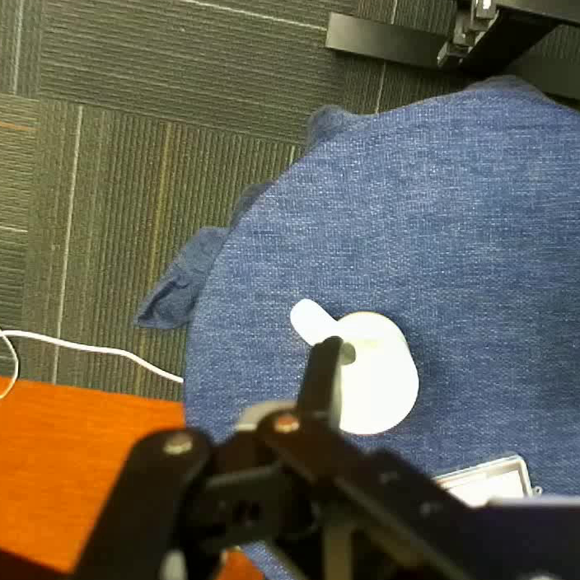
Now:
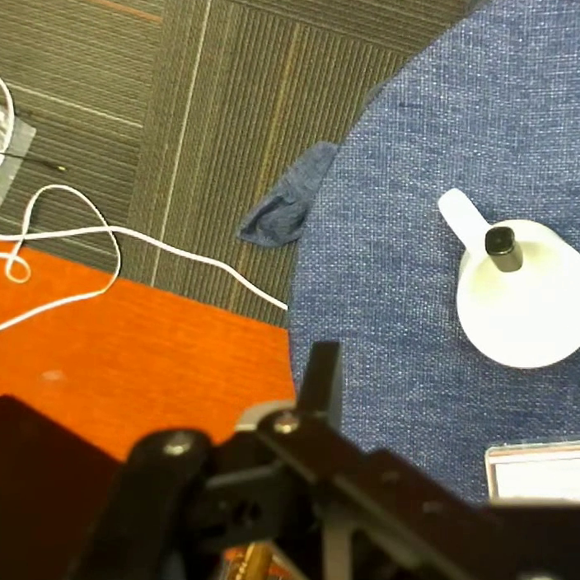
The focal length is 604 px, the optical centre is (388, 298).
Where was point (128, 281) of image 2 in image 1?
[29, 381]
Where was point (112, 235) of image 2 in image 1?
[6, 339]
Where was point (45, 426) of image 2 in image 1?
out of view
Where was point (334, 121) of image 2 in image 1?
[216, 206]
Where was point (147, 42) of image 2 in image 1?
[22, 153]
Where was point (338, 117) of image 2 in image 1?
[217, 203]
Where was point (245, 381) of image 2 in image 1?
hidden
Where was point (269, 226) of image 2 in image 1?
[165, 309]
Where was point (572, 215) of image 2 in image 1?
[402, 301]
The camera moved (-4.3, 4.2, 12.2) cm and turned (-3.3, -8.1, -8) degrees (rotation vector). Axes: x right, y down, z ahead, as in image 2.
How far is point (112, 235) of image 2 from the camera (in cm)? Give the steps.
Same point in image 1: (6, 339)
Lens distortion: small
With the camera's turn undone = (6, 339) rotated by (3.3, 8.1, 8) degrees = (117, 259)
Shift in y = 259 − 235 = 24 px
Pixels from centre = 259 − 298 = -39 px
Depth = (focal length × move down − pixels from centre × move ahead) / shift = (604 × 4.2 − (-39) × 12.2) / 24 = (2536.8 − (-475.8)) / 24 = 3012.6 / 24 = 125.5 cm
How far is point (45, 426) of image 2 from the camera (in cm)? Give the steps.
Same point in image 1: out of view, so can't triangulate
Depth by eye ≈ 136.6 cm
